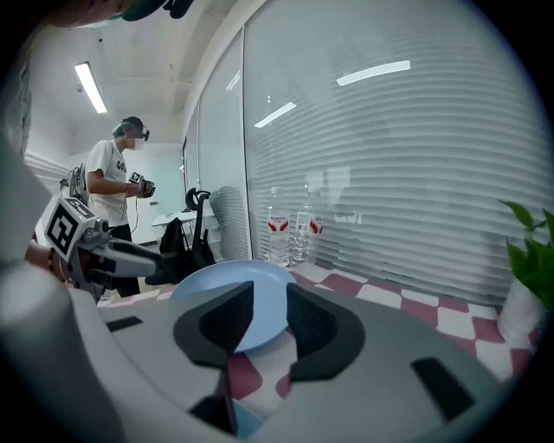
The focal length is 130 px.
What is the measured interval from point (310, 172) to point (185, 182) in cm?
325.7

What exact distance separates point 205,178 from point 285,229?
117.8 centimetres

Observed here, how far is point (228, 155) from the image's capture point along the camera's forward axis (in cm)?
72.2

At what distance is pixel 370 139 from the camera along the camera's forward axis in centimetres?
23.0

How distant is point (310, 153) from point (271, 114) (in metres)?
0.255

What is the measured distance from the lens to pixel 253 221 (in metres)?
0.641

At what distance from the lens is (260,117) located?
1.536 feet

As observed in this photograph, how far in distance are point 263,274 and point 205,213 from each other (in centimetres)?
117.1

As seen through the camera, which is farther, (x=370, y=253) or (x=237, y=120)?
(x=237, y=120)

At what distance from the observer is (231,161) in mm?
704

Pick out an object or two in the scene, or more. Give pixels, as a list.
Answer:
- person (113, 187)

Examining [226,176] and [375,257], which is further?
[226,176]

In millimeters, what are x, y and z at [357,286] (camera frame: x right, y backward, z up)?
(189, -246, -147)

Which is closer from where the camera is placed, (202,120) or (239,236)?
(239,236)

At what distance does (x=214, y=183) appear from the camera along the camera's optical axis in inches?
39.18

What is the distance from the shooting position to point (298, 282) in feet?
0.949

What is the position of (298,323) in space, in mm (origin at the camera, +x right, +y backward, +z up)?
(19, -83, -77)

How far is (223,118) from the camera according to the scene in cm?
71.5
